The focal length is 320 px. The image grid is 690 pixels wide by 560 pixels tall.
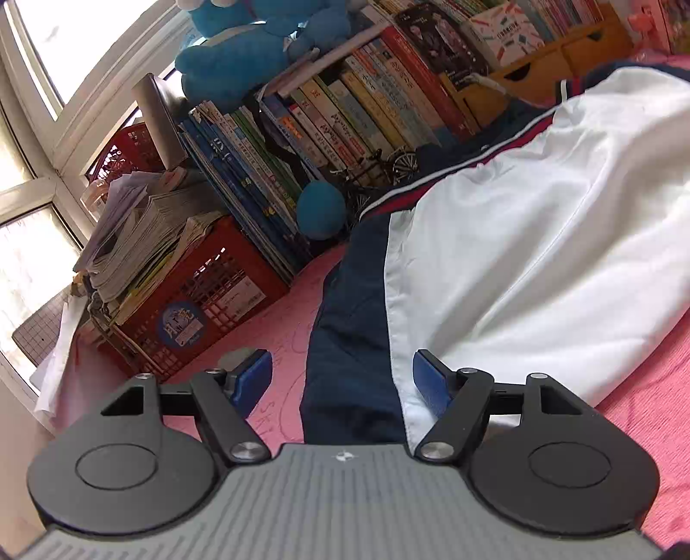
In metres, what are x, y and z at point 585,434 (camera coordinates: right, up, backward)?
(0.055, -0.036, -0.052)

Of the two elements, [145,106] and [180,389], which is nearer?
[180,389]

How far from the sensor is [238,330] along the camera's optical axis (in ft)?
1.468

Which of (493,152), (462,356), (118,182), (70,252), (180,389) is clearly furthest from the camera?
(70,252)

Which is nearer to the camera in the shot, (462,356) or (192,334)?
(462,356)

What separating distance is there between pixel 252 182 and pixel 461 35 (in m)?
0.407

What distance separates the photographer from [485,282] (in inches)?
6.41

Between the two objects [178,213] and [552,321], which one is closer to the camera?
[552,321]

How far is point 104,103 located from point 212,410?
779 millimetres

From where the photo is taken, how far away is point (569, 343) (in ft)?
0.349

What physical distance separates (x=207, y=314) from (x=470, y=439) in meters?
0.463

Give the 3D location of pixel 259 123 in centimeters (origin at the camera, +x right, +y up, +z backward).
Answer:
(-11.6, 21.4, -39.8)

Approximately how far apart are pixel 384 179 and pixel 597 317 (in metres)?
0.382

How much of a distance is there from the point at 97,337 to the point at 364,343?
0.520 metres

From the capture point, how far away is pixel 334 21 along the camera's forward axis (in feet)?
1.216

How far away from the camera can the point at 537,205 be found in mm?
167

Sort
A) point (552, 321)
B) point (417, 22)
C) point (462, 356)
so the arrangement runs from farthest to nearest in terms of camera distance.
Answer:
point (417, 22), point (462, 356), point (552, 321)

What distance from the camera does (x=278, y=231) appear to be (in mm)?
444

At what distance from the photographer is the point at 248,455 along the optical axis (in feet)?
0.198

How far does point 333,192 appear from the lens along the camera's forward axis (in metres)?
0.413

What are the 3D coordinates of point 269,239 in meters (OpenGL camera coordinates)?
(-0.104, 0.055, -0.441)

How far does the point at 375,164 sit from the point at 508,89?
0.244 metres

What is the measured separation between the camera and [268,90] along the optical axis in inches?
15.53
